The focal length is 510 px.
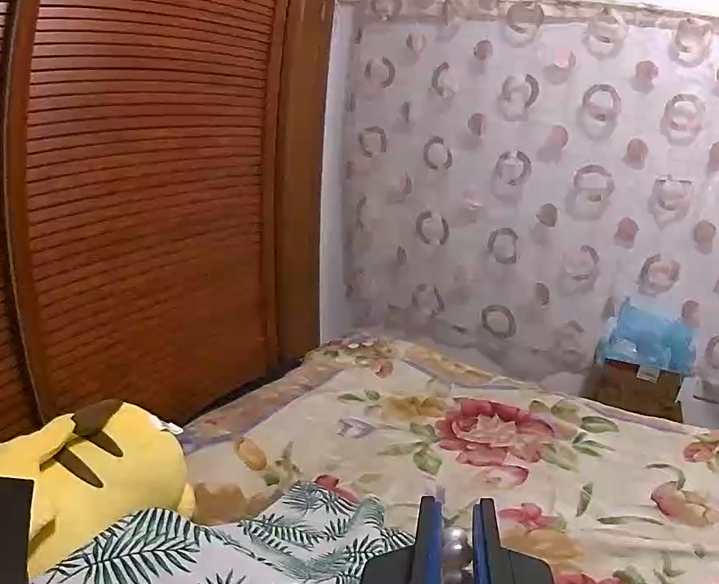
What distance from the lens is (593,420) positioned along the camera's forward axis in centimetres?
113.2

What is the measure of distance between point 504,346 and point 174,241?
1.483m

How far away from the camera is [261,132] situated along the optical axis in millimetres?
1272

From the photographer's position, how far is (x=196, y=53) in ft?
3.369

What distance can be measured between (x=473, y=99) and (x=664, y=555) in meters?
1.791

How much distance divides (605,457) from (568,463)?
9.7 centimetres

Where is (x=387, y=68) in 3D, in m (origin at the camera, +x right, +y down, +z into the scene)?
(0.083, -1.004, 2.111)

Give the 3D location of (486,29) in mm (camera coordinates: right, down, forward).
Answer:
(456, -1111, 1852)

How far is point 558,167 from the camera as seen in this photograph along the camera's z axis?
1833 millimetres

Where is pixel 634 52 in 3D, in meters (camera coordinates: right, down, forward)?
(0.968, -0.974, 1.571)

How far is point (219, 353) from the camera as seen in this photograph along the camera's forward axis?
1.270 metres

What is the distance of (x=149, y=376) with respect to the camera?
42.38 inches

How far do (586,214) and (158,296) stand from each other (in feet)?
5.043

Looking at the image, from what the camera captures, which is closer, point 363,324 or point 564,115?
point 564,115

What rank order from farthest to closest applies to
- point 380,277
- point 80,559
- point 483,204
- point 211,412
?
point 380,277, point 483,204, point 211,412, point 80,559

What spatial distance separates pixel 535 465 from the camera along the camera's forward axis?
98.5 cm

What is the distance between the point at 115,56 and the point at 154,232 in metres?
0.395

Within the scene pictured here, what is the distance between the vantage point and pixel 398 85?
82.76 inches

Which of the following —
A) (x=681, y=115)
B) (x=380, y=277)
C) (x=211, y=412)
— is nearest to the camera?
(x=211, y=412)

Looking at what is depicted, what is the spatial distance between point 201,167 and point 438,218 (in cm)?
123.2

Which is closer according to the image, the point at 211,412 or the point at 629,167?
the point at 211,412

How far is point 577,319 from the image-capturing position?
6.273 ft

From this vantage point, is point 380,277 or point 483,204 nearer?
point 483,204
